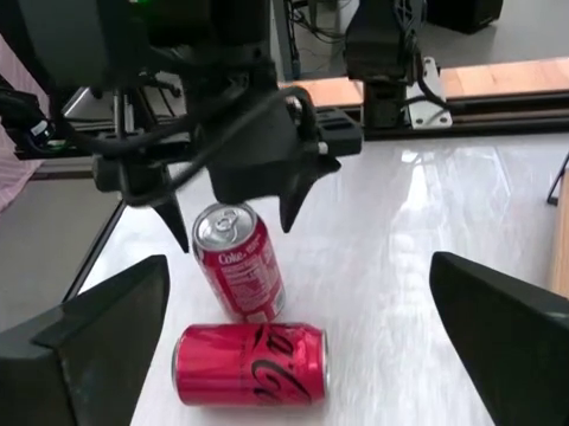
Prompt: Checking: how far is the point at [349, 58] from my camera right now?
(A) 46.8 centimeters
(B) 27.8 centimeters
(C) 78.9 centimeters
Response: A

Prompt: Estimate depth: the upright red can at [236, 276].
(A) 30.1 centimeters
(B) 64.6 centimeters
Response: A

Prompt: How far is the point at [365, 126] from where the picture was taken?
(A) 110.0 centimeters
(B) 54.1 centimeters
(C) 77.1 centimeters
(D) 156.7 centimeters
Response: B

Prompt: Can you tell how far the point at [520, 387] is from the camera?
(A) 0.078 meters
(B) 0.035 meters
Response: A

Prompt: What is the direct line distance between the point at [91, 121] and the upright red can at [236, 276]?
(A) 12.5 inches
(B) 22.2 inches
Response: B

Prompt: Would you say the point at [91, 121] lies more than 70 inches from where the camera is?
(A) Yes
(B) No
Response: B

